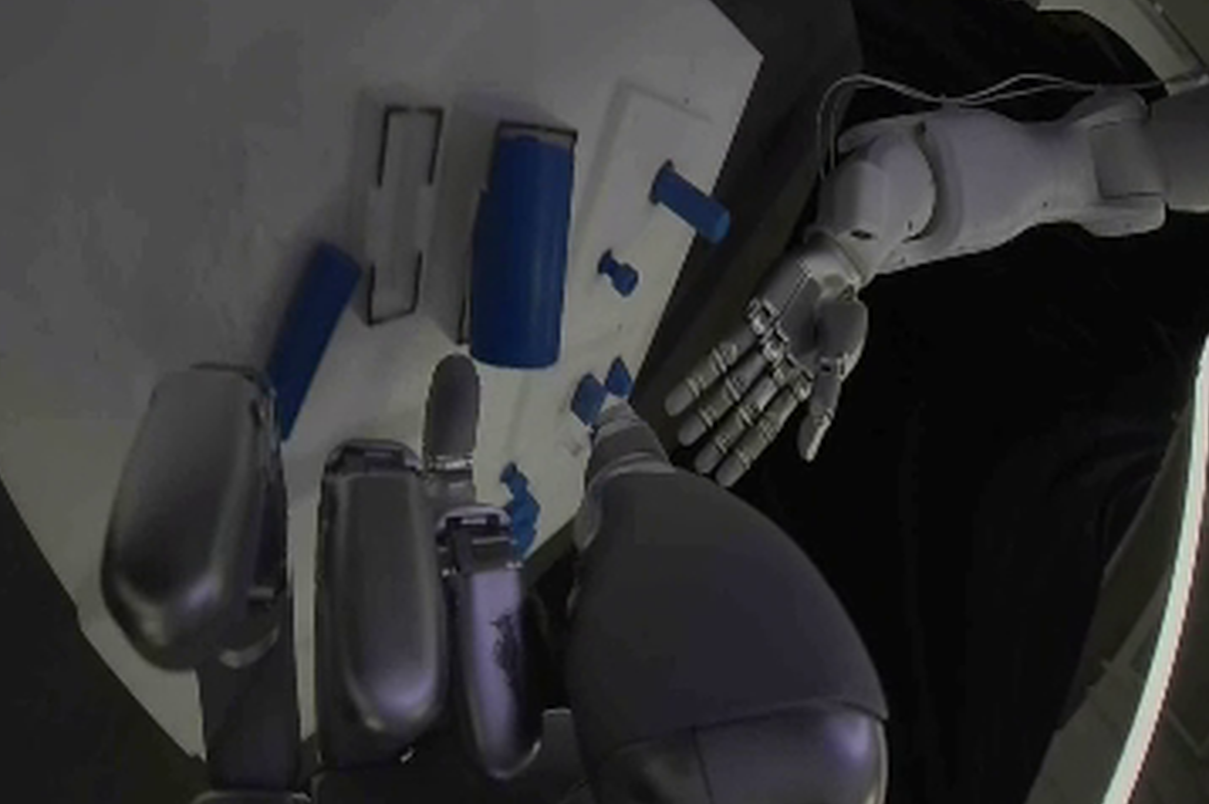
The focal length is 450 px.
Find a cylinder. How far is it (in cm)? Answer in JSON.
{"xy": [528, 234], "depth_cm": 13.5}
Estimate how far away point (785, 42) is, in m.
0.260
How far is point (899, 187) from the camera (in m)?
0.295
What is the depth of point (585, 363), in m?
0.287
